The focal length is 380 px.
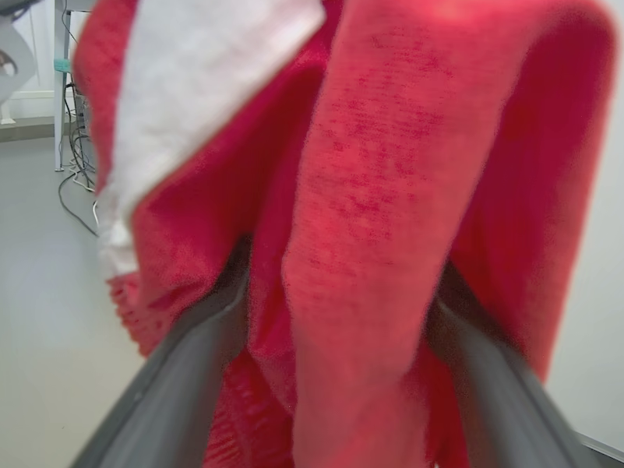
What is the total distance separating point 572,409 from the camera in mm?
597

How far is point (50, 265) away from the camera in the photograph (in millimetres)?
1137

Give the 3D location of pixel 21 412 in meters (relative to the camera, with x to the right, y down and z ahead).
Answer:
(-0.512, 0.314, 0.694)

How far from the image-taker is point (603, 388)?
561mm

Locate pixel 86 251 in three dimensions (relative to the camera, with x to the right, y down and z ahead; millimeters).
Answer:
(-686, 55, 1208)

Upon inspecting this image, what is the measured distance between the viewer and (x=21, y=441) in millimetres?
644

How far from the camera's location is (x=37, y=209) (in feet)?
4.84

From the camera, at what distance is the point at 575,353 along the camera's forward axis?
0.57 meters

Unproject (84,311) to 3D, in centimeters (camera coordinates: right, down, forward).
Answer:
(-54.9, 18.9, 95.9)

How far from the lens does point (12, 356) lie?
2.680 ft

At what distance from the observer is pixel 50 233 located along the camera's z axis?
51.58 inches

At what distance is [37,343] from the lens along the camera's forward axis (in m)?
0.86
